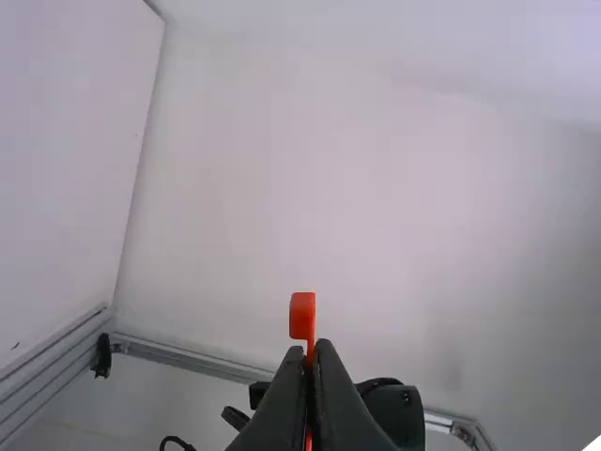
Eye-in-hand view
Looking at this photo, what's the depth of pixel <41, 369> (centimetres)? Approximately 64.8 cm
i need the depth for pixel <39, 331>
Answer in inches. Approximately 26.0 in
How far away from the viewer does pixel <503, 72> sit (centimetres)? Approximately 68.1 cm
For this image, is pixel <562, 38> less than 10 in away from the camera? No
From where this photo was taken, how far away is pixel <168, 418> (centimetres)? Approximately 98.5 cm
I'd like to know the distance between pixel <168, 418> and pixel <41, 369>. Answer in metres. Approximately 0.438 m
